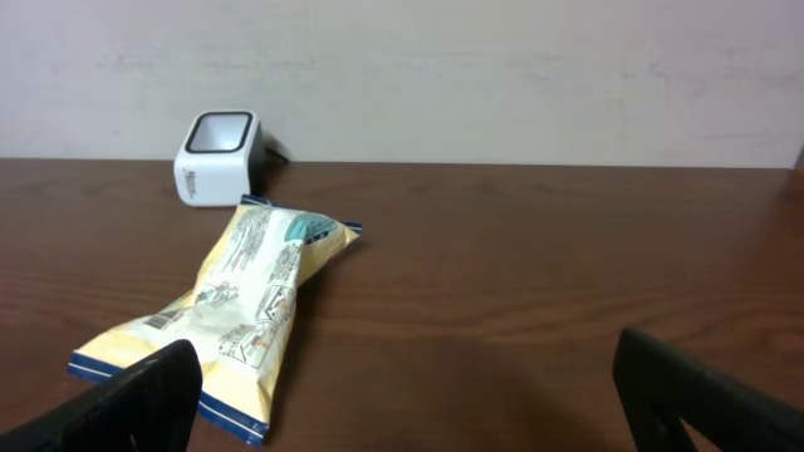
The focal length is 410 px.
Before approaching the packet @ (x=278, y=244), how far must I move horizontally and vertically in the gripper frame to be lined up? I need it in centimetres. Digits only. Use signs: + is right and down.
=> [-9.8, 8.0]
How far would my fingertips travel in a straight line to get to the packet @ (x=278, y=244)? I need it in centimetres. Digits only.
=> 25.4
